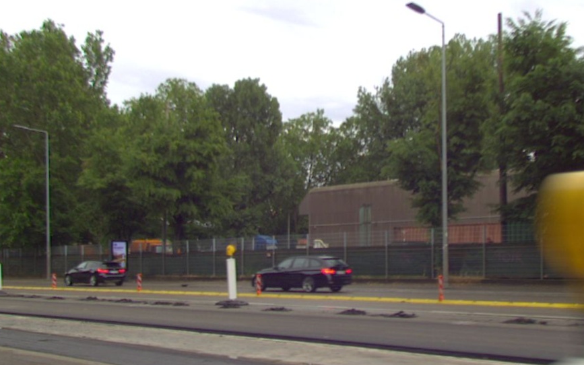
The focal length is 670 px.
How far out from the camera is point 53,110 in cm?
5221

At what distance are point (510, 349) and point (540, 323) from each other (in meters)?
1.88

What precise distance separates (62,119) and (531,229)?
3819 centimetres

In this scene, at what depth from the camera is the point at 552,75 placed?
126 cm

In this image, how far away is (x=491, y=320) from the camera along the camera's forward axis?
10.7 meters

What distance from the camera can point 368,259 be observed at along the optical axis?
31938 millimetres

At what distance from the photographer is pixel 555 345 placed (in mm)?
8105

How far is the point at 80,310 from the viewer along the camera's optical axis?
1594cm

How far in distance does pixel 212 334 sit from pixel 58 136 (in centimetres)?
4565

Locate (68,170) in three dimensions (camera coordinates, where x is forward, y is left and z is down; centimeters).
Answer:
(5716, 1872, -92)

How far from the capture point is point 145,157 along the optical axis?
39498mm

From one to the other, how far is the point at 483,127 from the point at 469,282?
8.40 m

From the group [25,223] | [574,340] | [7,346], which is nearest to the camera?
[574,340]

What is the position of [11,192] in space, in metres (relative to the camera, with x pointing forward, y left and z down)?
(52.44, 21.60, 0.80)

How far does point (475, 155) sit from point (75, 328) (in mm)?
23728

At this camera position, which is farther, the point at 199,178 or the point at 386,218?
the point at 386,218

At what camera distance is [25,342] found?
33.2 feet

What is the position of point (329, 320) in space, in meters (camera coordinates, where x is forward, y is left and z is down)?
(11.61, -0.67, 2.37)

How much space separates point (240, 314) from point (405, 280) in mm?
18439

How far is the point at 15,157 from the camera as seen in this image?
5514 cm

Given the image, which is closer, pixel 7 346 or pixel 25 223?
pixel 7 346

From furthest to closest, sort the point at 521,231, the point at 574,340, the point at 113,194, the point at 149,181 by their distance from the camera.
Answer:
the point at 113,194 > the point at 149,181 > the point at 521,231 > the point at 574,340

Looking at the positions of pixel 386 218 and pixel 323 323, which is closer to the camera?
pixel 323 323
